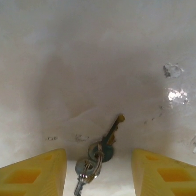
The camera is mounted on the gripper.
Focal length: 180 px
Please check if the fingers are aligned to the key at pixel 111,133 within 4 centimeters.
=> Yes
